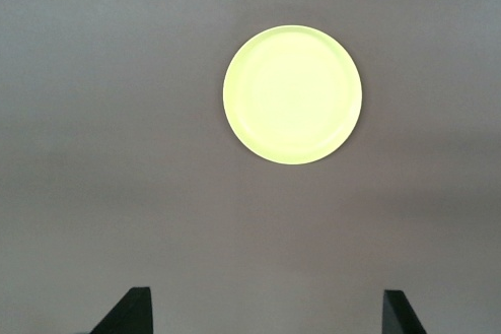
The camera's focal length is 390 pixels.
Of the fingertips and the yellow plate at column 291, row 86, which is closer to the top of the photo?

the yellow plate at column 291, row 86

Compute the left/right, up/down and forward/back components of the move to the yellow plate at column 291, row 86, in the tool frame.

6 mm to the right; 111 mm up; 384 mm forward

